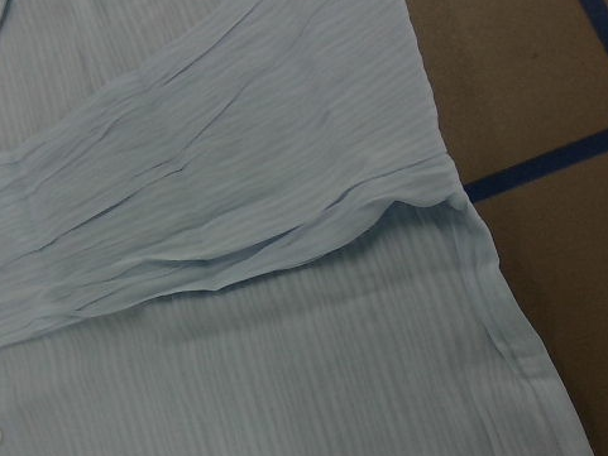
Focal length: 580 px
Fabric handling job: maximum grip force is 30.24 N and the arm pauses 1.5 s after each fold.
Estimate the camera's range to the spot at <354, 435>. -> 11 in
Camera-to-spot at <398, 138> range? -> 11 in
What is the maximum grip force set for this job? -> The maximum grip force is 30.24 N.
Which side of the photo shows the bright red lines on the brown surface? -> The lines on the brown surface are dark blue, not bright red, and they are on the right side.
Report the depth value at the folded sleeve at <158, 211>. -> 12 in
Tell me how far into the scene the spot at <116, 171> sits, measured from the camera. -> 13 in
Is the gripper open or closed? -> Can't tell; no gripper is visible
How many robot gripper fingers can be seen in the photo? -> There are zero gripper fingers in view.
